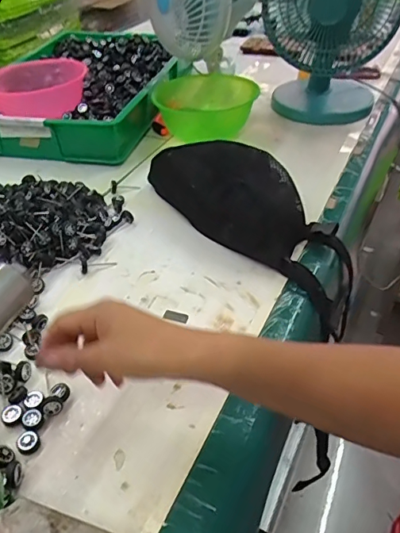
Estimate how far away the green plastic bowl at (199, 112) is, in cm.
91.4
